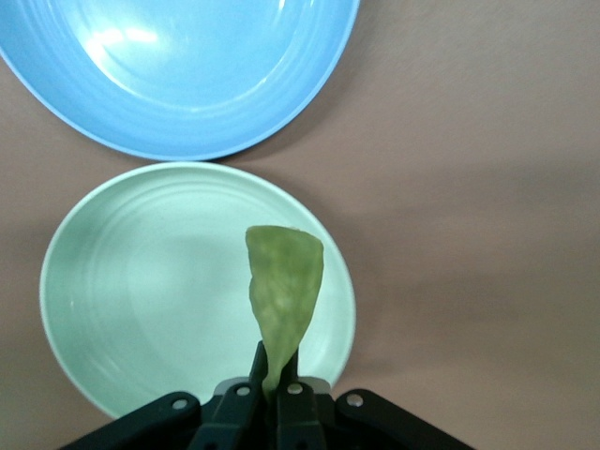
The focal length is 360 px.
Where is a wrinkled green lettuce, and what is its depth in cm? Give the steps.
Location: (284, 255)
Edge pixels: (253, 312), (314, 308)
Apparent span = √((314 - 253)² + (312 - 308)²) = 61 px
Physical span ≈ 2.5 cm
Depth = focal length × physical span / apparent span = 360 × 2.5 / 61 = 14.8 cm
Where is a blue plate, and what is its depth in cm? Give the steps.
Location: (188, 80)
Edge pixels: (21, 80), (325, 80)
Apparent span = 325 - 21 = 304 px
Physical span ≈ 16.2 cm
Depth = focal length × physical span / apparent span = 360 × 16.2 / 304 = 19.2 cm
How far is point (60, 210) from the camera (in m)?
0.237
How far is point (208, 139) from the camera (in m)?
0.208
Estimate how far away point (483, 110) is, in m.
0.218
